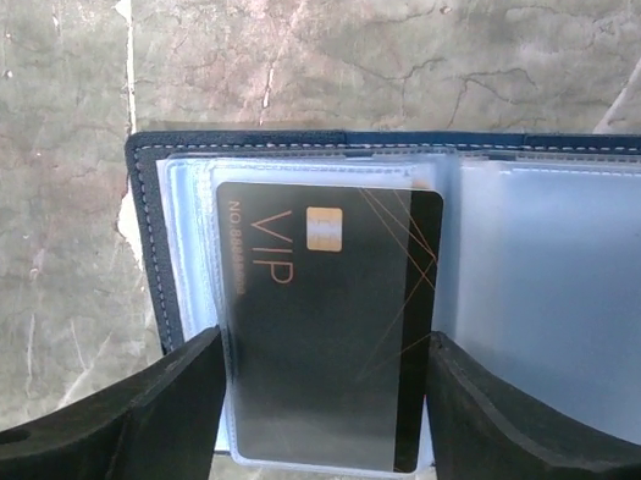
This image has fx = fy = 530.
Suppose the left side of the image were blacked out. Would the part of the card holder at (602, 316) be hidden?
Answer:
no
A hand reaching in from which edge of the photo is less likely to knock the card holder at (602, 316), right or left?
Answer:
left
